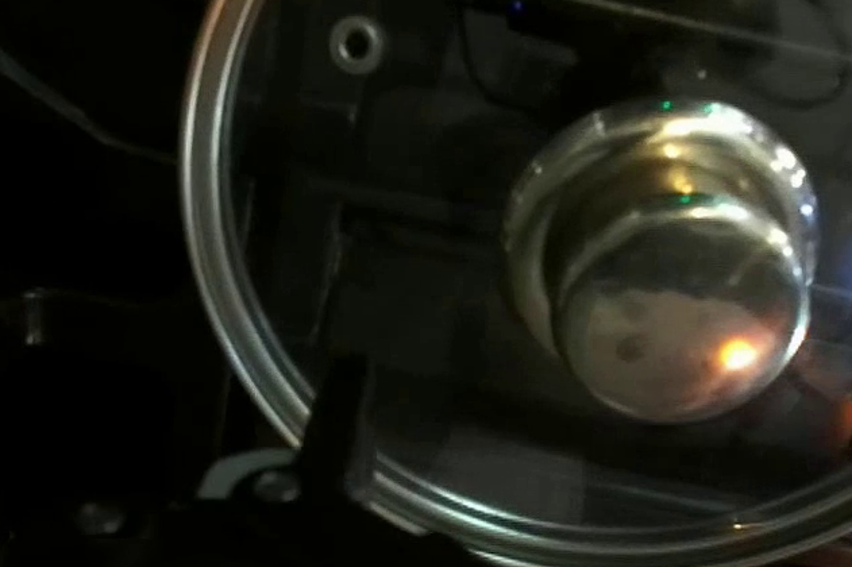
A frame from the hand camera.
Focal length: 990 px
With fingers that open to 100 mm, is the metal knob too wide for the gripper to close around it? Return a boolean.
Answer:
false
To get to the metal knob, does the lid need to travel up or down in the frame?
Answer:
down
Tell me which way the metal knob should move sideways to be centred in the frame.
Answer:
left
